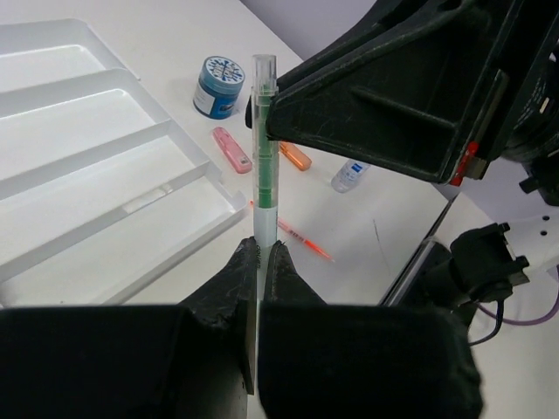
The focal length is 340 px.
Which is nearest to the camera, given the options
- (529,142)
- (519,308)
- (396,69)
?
(396,69)

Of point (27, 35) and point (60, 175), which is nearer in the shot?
point (60, 175)

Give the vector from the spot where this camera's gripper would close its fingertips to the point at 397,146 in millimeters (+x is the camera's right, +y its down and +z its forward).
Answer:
(55, -44, -9)

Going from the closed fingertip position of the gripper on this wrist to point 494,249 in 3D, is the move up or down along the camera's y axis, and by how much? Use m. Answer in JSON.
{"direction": "down", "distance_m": 0.028}

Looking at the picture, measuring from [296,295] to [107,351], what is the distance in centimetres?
6.0

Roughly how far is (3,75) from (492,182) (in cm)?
81.2

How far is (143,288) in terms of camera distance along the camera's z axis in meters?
0.359

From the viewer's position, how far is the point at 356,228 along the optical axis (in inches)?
21.37

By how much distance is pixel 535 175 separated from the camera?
23.6 cm

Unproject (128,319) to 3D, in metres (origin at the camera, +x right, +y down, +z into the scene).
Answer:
(-0.015, 0.011, 0.033)

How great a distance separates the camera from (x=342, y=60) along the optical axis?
12.1 centimetres

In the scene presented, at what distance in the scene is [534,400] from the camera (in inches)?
19.80

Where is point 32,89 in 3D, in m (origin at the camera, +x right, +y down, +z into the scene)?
(-0.293, -0.146, 0.403)

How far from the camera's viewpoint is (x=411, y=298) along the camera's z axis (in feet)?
1.619

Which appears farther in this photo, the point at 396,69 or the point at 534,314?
the point at 534,314

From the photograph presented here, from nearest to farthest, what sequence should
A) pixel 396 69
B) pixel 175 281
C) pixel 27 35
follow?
pixel 396 69 → pixel 175 281 → pixel 27 35

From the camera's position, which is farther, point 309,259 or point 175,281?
point 309,259

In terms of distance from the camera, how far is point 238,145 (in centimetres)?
51.4

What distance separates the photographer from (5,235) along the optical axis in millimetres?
330

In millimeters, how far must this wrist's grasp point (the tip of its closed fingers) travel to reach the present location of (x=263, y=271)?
25

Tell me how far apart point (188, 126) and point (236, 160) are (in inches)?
3.61

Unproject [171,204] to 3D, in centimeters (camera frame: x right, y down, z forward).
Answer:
(-13.4, -1.0, 42.5)

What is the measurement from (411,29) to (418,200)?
1.901 ft

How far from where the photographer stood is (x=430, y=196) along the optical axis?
2.226 feet

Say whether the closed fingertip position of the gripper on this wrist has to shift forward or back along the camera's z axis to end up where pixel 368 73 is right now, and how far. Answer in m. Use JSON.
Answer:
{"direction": "back", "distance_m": 0.026}

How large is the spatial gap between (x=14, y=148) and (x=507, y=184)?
78.9cm

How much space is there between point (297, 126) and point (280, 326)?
0.311ft
